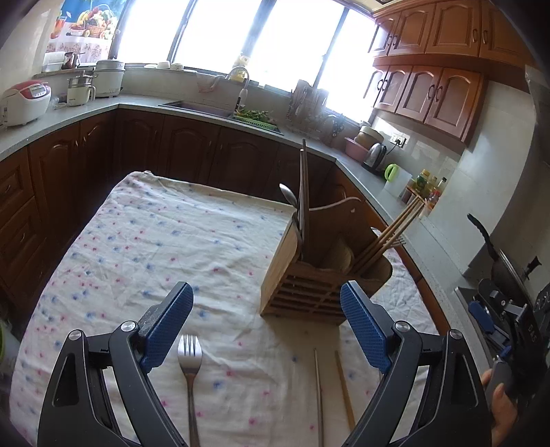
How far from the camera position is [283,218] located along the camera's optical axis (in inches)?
19.96

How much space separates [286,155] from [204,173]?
1.669ft

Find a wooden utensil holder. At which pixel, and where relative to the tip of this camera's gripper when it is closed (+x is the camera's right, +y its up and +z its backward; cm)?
[309, 285], offset (5.5, -3.8, -11.6)

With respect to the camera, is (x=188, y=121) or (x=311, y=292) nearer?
(x=311, y=292)

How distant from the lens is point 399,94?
38.86 inches

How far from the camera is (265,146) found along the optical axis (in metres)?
1.168

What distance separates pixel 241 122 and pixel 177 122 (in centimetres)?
37.2

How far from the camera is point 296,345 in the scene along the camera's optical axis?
0.859 feet

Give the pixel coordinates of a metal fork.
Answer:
[189, 364]

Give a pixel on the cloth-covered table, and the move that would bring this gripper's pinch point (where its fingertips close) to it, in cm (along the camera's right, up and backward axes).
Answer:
(171, 248), offset (-15.3, -0.2, -19.6)

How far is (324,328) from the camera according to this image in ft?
0.976

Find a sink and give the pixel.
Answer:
(205, 108)

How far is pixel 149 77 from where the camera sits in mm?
1254

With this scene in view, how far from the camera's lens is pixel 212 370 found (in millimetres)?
198

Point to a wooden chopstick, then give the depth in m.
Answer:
(343, 388), 0.215 m

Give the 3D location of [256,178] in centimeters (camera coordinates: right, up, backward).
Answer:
(-4.7, 29.1, -128.3)

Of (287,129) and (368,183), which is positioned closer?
(368,183)

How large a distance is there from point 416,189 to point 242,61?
1.548 meters

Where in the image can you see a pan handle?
(484, 233)

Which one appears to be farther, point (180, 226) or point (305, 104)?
point (305, 104)

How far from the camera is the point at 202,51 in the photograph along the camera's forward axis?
132.4cm

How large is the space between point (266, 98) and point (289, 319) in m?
1.612

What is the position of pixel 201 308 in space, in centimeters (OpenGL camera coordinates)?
(-8.5, -11.1, -26.1)
